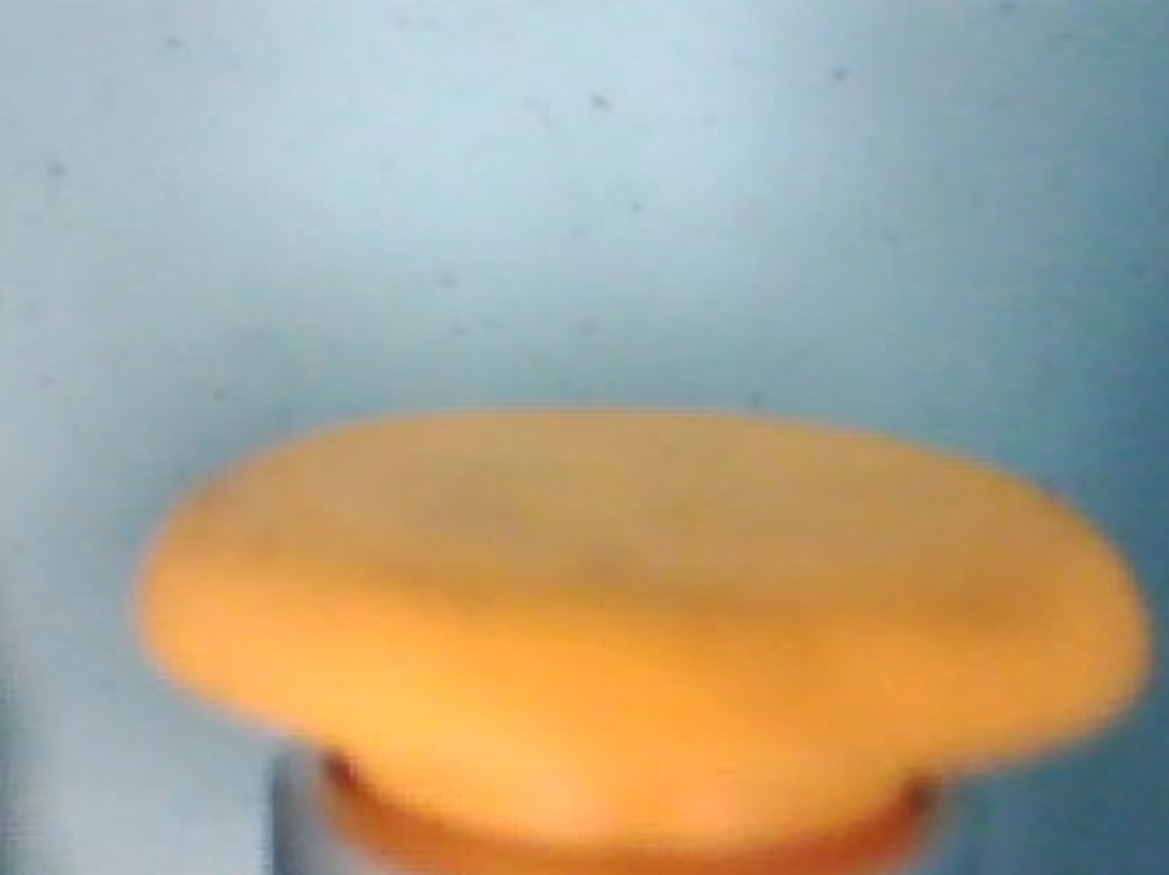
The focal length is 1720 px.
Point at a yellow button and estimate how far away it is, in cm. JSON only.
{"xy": [656, 631], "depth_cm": 8.6}
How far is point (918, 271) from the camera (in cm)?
15.3
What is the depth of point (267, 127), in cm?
15.8
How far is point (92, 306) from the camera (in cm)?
15.9
